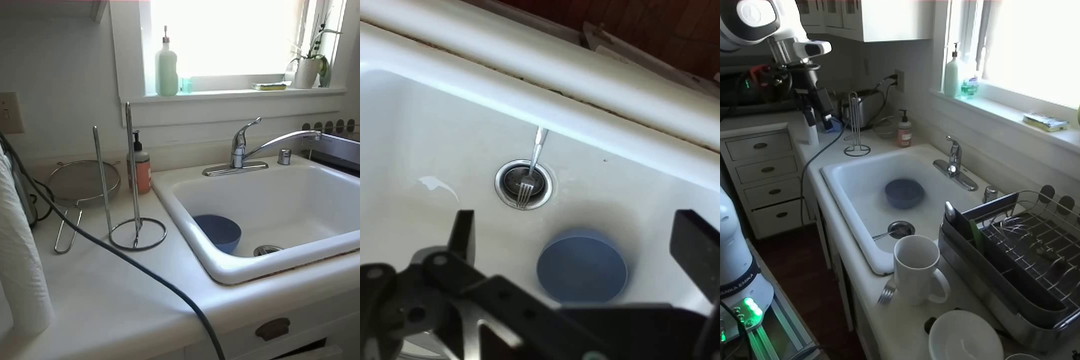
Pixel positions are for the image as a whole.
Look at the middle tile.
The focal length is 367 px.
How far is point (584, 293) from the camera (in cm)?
74.3
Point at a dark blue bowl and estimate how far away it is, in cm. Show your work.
Location: (583, 272)
Edge pixels: (536, 265), (626, 265)
Size in the image = 626 - 536 = 90 px
True size: about 17.2 cm
Depth = focal length * true size / size in the image = 367 * 17.2 / 90 = 70.1 cm
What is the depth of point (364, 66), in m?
0.446
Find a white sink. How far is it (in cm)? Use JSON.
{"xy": [532, 103], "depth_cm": 43.0}
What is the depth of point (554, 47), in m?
0.417
